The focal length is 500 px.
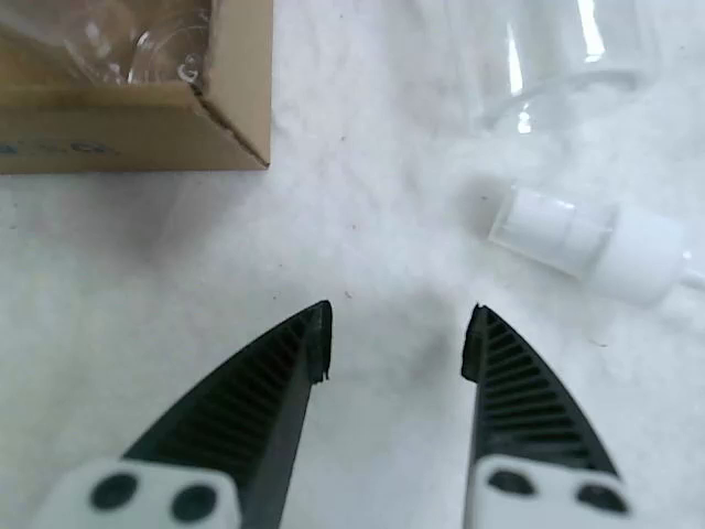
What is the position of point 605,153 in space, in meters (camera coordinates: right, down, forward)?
(0.080, -0.036, 0.163)

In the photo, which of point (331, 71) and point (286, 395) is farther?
point (331, 71)

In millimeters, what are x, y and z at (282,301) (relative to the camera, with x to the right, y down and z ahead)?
(-26, 12, 166)

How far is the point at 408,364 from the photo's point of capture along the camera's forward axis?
0.532 ft

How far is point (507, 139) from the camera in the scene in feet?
0.546

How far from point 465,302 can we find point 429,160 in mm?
49

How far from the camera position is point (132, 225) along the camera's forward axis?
174mm

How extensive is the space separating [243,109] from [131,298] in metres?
0.080

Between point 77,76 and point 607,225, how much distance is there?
175 mm

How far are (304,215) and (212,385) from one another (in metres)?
0.080

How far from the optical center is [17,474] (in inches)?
6.59

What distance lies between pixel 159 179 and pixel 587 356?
0.507ft

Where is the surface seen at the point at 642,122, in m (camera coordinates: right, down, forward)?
(0.090, -0.046, 0.160)

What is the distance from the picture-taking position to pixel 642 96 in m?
0.164

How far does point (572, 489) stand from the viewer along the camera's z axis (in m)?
0.076

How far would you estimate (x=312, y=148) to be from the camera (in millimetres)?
171

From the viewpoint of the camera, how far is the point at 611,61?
160 millimetres

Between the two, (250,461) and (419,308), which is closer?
(250,461)

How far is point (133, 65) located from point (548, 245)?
147mm

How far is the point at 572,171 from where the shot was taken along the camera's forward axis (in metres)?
0.163

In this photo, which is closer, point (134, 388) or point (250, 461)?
point (250, 461)
